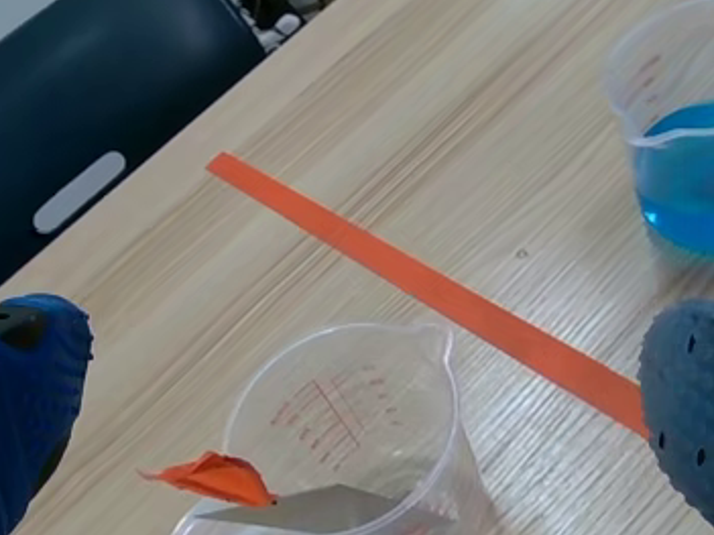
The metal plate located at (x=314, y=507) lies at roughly 0.262 m from the camera.
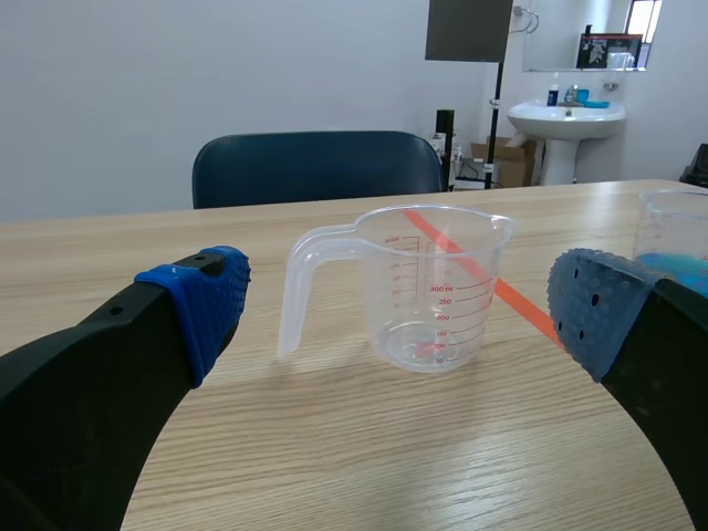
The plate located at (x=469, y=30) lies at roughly 1.229 m from the camera.
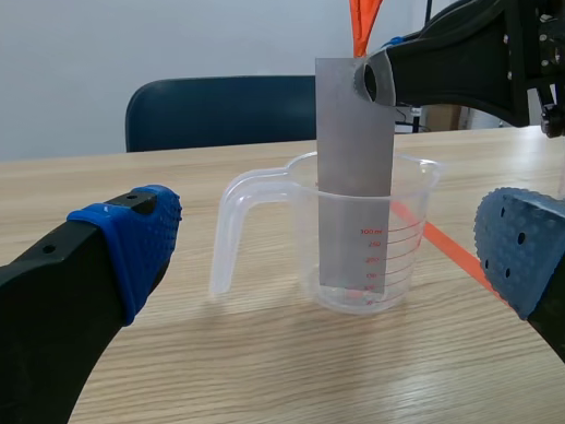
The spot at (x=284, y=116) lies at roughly 0.795 m from the camera.
